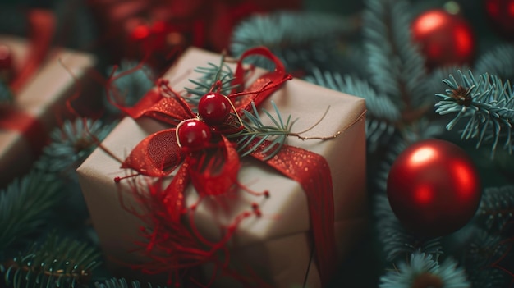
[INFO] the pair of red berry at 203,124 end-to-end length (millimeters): 37
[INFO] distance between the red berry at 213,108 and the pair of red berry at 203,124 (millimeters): 10
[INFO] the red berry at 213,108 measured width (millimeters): 18
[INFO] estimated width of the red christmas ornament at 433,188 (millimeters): 55
